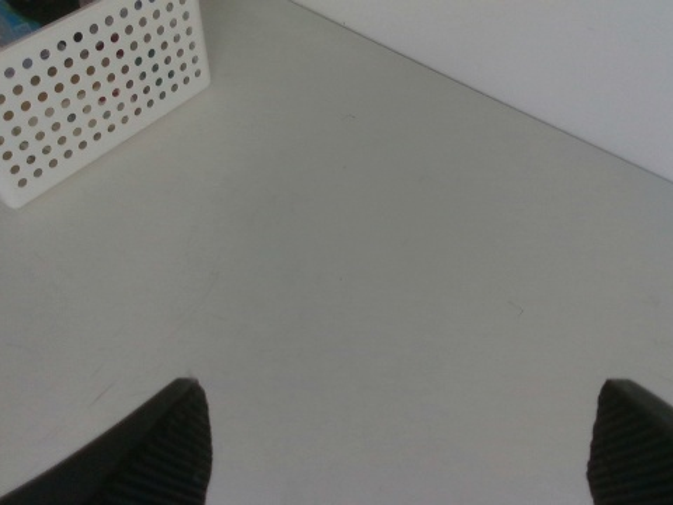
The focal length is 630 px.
(1) For the log: distance between the dustbin near 77,98 and the spot at pixel 652,396? (in centimetres) No need to be exact.
Solution: 56 cm.
(2) Which one's further back, the dustbin near 77,98 or the spot at pixel 652,396?
Solution: The dustbin near 77,98.
(3) What's the distance to the spot at pixel 271,361 from the camera position? (in centimetres) No need to be exact.
Solution: 48 cm.
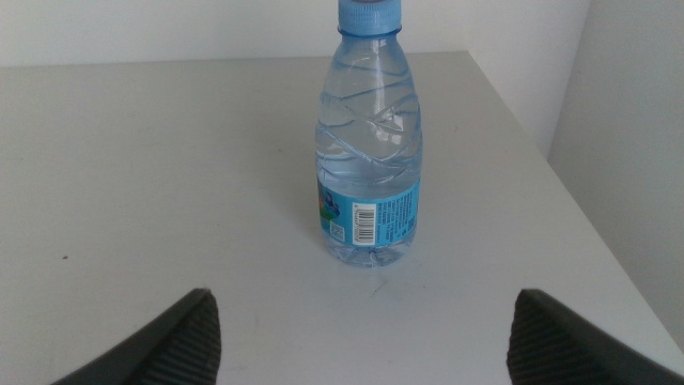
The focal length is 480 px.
(4) For the log: distance between the spot at pixel 470,105 and the spot at pixel 107,234? (in centimetres) No need to be exact.
Solution: 37 cm.
(5) Which one's further back, the spot at pixel 107,234 or the spot at pixel 470,105?
Solution: The spot at pixel 470,105.
(6) What's the distance to the spot at pixel 631,210 from the camera position? (in centimetres) No need to be exact.
Solution: 56 cm.
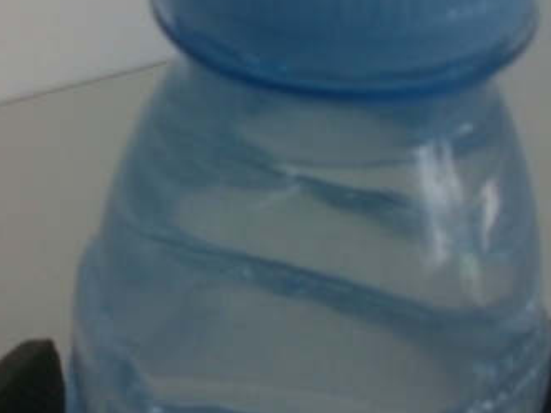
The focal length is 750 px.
(7) For the log: distance between the spot at pixel 393,35 and the bottle near 315,245? (in centimetres) No need to be exact.
Solution: 15 cm.
(8) Which one's further back, the bottle near 315,245 or the spot at pixel 273,402?
Solution: The bottle near 315,245.
(9) What's the distance to the spot at pixel 470,84 from the camera position? (in centimetres) No need to be exact.
Solution: 36 cm.
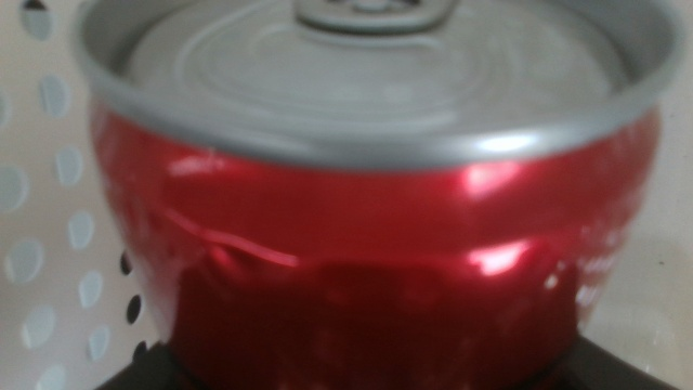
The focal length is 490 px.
(10) For the log: distance between the red can near 368,217 and the dustbin near 49,217? (in centimetres) No need to be exact.
Solution: 9 cm.
(11) Which one's further back, the red can near 368,217 or the dustbin near 49,217?
Solution: The red can.
(12) What's the distance to the spot at pixel 619,355 from the camera position? (in centimetres) No need to be exact.
Solution: 18 cm.
